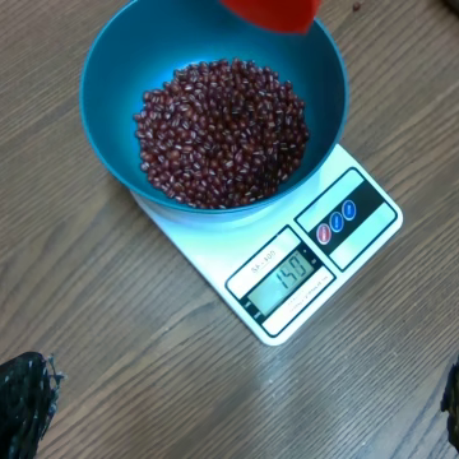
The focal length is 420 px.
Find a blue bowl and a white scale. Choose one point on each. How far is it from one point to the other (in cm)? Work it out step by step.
Blue bowl: pixel (166, 33), depth ≈ 29.9 cm
White scale: pixel (276, 254), depth ≈ 31.2 cm
Difference in the image plane ≈ 17.9 cm
Depth difference = 31.2 − 29.9 = 1.3 cm
Distance = √(difference in the image plane² + depth difference²) = √(17.9² + 1.3²) = 17.9 cm
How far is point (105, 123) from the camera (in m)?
0.271
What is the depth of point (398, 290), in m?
0.330
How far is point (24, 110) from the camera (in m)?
0.359
